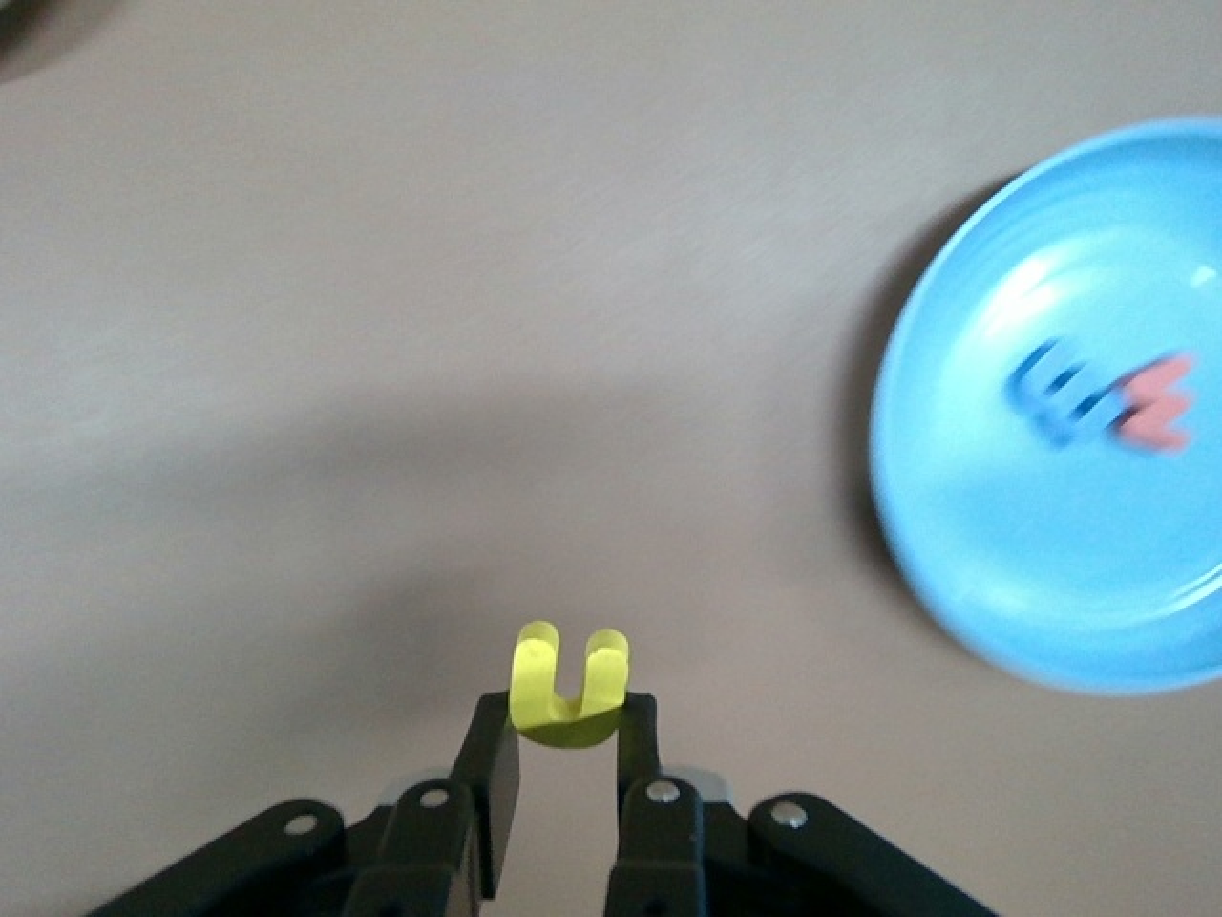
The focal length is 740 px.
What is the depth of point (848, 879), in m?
0.094
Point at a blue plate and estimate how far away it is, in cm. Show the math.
Location: (1045, 472)
Opposite edges: (1046, 161), (1046, 682)
Size in the image = 682 - 161 = 521 px
Real size ≈ 18.3 cm
Depth = focal length * real size / size in the image = 740 * 18.3 / 521 = 26.0 cm
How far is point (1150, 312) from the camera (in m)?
0.269
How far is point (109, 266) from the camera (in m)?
0.261
